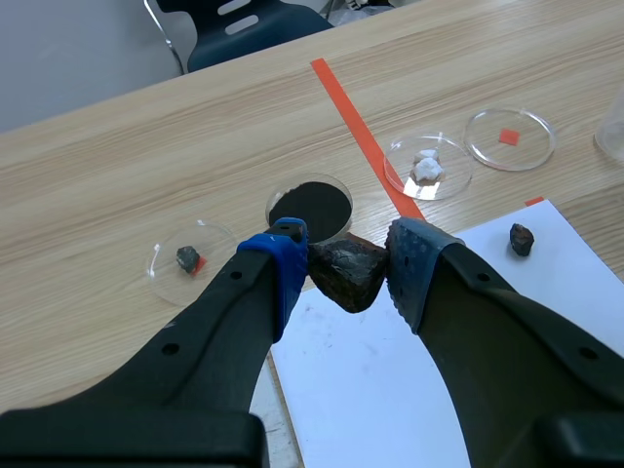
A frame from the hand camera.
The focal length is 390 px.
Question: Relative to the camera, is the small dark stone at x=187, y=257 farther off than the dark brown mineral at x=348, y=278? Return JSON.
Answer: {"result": true}

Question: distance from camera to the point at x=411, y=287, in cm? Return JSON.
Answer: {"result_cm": 13.2}

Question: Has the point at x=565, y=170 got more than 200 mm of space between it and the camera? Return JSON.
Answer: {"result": true}

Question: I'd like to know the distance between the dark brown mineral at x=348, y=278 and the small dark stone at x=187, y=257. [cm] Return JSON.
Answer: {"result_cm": 25.3}

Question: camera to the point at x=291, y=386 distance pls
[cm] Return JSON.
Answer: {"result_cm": 30.4}

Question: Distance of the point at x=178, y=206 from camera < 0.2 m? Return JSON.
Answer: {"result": false}

